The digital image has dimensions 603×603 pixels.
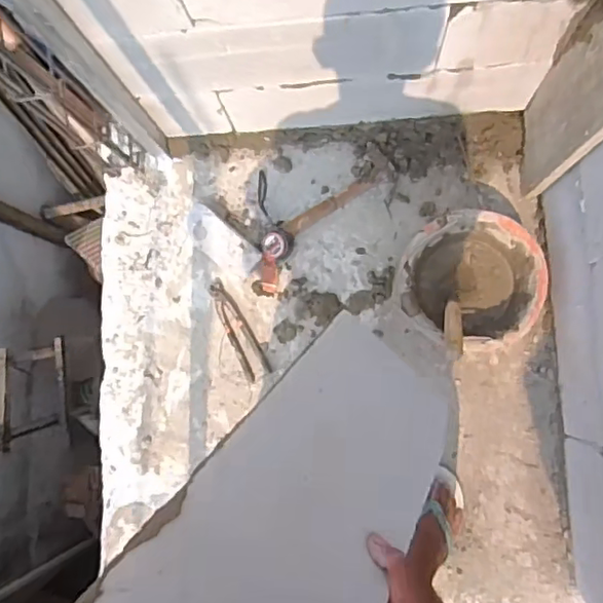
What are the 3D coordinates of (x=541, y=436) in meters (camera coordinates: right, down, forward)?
(0.480, 0.269, 1.235)

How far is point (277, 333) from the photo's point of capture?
4.286ft

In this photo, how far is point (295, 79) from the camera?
3.555 ft

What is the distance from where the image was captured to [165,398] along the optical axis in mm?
1319

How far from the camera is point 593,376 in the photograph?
103.2 centimetres

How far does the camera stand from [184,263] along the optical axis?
52.89 inches

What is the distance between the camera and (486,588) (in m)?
1.216

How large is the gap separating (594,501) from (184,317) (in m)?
0.857

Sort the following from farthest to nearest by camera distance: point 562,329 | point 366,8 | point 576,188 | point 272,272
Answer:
point 272,272
point 562,329
point 576,188
point 366,8

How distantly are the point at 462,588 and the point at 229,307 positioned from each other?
730 millimetres

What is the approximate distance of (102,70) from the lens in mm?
1004

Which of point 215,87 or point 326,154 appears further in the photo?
point 326,154

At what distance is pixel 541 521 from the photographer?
122.1 centimetres

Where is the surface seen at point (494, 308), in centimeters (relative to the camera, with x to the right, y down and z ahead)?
(37.4, 1.4, 119.7)

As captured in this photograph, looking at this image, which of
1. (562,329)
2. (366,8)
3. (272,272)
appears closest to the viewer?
(366,8)

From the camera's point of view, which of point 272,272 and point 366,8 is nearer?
point 366,8

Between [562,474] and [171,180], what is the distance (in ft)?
3.326

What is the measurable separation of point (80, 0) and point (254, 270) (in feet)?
1.984

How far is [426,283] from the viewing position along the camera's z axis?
1.238 metres

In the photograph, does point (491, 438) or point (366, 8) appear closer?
point (366, 8)

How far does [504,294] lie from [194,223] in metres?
0.639

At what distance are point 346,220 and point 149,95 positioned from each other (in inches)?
18.50

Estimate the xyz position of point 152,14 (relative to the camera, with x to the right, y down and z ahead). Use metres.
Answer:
(-0.212, -0.408, 0.879)
